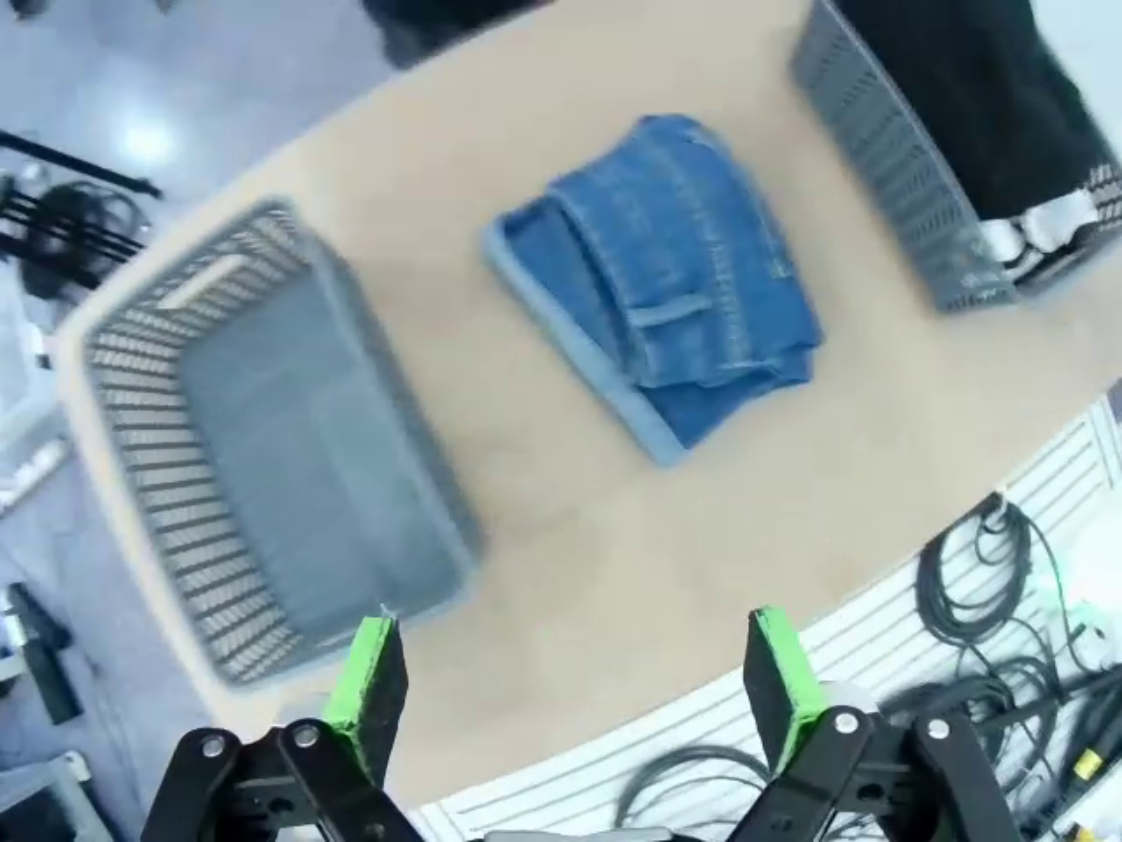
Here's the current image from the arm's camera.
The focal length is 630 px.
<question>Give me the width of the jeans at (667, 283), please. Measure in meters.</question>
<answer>about 0.187 m</answer>
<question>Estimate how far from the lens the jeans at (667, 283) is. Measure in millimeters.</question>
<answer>about 429 mm</answer>
